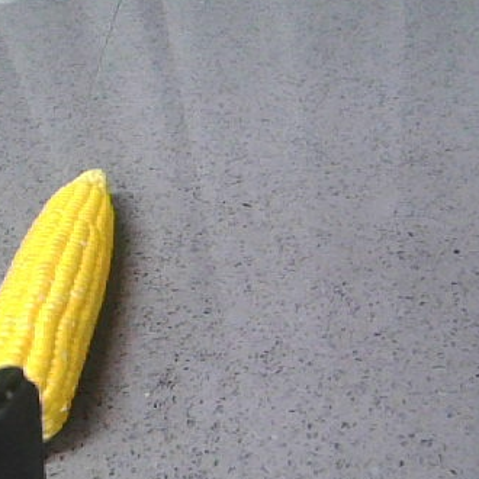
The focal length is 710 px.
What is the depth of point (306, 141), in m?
0.483
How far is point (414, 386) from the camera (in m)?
0.322
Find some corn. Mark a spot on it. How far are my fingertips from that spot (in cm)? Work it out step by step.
Where the fingertips would meet: at (273, 413), depth ≈ 11.7 cm
Corn: at (38, 324), depth ≈ 30.9 cm
Ahead = object depth − fingertip depth = 30.9 − 11.7 = 19.2 cm
Right of the fingertips ≈ -9.7 cm
Down from the fingertips ≈ 1.4 cm
Straight-line distance = √(ahead² + right² + down²) = √(19.2² + (-9.7)² + 1.4²) = 21.6 cm
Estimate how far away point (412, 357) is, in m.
0.335
